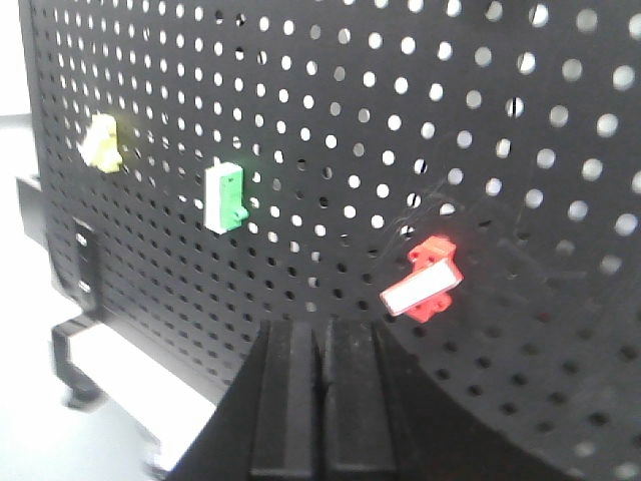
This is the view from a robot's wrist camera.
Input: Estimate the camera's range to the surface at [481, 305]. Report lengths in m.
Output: around 0.224 m
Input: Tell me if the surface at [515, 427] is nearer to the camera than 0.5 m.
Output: yes
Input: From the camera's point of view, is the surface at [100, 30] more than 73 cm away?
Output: no
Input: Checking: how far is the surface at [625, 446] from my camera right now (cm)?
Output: around 20.2 cm
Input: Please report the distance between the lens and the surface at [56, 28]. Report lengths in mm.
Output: around 371 mm
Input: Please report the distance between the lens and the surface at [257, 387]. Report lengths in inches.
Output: around 3.4 in
